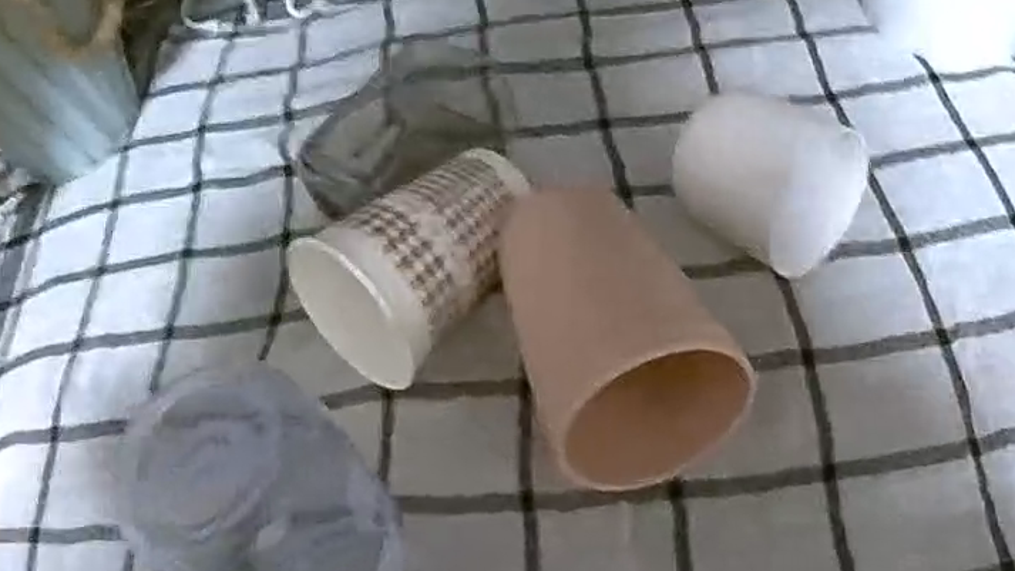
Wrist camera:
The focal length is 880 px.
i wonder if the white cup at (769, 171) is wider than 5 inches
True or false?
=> false
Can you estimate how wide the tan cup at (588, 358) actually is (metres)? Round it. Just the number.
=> 0.07
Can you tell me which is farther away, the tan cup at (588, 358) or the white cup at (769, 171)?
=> white cup
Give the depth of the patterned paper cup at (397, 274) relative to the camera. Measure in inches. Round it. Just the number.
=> 13
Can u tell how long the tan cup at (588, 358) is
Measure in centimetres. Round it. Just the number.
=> 12
